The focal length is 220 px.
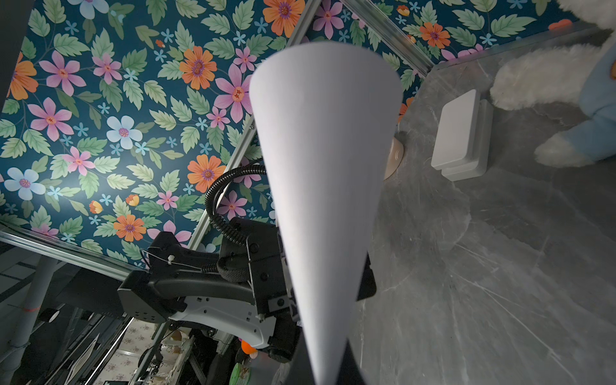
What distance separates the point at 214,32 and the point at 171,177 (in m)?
0.409

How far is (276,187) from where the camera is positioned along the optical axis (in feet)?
0.223

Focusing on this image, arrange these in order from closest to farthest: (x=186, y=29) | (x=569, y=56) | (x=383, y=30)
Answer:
(x=569, y=56) → (x=186, y=29) → (x=383, y=30)

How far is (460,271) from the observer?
0.329 meters

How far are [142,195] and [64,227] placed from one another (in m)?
0.241

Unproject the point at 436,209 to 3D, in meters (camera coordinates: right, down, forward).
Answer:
(0.229, 0.039, 0.418)

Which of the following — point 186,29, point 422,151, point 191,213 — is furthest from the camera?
point 191,213

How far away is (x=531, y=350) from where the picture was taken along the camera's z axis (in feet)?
0.754

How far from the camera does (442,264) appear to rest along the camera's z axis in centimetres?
35.8

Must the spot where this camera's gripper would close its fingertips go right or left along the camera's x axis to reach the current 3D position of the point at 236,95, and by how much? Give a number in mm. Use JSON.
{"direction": "left", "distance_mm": 239}

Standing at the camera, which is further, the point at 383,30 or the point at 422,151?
the point at 383,30

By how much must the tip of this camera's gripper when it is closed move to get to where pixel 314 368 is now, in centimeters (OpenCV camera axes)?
(-0.2, -0.5, -3.6)

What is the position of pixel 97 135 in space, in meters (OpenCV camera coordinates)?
(-0.616, -0.135, 0.601)

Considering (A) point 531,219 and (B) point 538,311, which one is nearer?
(B) point 538,311

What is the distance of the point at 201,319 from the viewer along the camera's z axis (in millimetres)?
396

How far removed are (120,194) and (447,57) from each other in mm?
1036

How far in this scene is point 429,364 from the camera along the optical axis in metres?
0.308

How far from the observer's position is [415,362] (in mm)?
326

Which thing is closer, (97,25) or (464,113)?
(464,113)

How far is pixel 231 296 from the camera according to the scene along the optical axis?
12.11 inches

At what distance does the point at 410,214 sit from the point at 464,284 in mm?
174

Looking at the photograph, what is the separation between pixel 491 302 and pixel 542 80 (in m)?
0.282

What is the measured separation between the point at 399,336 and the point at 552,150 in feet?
1.083

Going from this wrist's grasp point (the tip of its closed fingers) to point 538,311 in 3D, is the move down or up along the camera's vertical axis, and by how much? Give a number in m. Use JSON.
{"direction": "down", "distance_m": 0.078}

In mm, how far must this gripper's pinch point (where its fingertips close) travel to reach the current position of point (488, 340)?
297

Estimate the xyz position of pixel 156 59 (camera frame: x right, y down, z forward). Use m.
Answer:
(-0.433, -0.319, 0.575)

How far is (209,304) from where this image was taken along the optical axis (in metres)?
0.409
